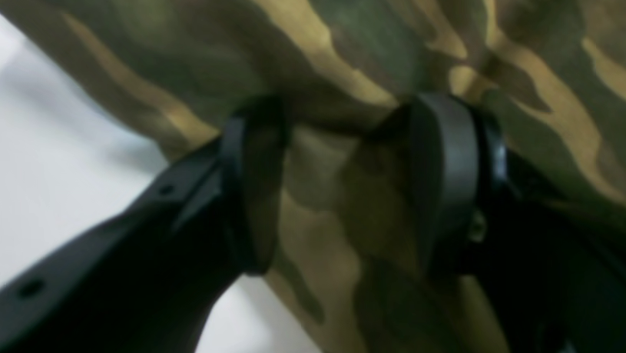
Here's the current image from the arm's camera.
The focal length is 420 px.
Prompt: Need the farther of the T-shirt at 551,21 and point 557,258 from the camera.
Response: The T-shirt at 551,21 lies farther out.

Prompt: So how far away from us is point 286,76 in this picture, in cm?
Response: The depth is 11.2 cm.

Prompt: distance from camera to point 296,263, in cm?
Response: About 12.1 cm from the camera.

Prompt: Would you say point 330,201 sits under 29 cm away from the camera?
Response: Yes

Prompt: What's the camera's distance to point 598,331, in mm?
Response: Around 60 mm.

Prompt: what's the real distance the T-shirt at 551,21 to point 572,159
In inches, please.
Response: It comes to 1.6 in.

